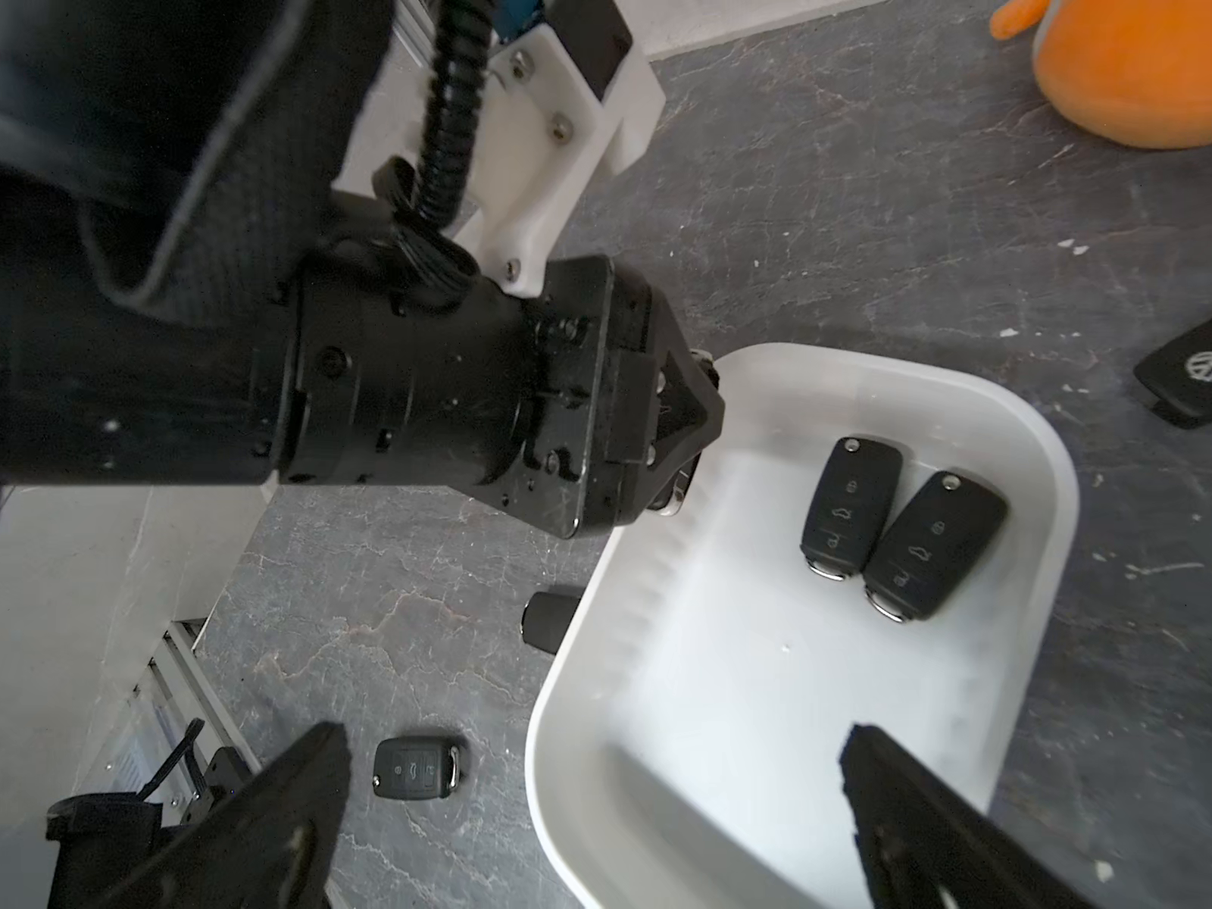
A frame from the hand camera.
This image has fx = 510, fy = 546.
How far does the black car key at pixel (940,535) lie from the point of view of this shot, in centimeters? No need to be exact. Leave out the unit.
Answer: 23
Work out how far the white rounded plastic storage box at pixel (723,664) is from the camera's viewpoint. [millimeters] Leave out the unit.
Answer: 270
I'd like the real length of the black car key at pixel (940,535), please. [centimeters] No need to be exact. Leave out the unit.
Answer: 7
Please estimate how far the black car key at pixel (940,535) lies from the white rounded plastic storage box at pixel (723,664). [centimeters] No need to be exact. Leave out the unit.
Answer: 12
